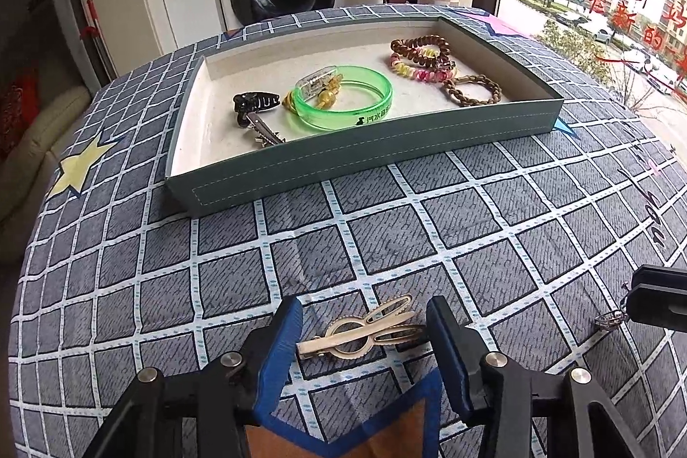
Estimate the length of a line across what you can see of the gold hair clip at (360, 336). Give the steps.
Physical size ≈ 1.7 cm
Endpoints: (353, 316), (366, 353)
Size in the image = sqrt((366 - 353)^2 + (353 - 316)^2) = 39 px
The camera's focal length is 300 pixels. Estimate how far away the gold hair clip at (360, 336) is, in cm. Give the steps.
Depth = focal length * physical size / size in the image = 300 * 1.7 / 39 = 13.1 cm
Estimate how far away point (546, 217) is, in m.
0.159
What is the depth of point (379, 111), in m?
0.197
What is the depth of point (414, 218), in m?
0.159
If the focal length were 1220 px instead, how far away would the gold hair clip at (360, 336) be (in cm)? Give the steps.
Depth = focal length * physical size / size in the image = 1220 * 1.7 / 39 = 53.2 cm
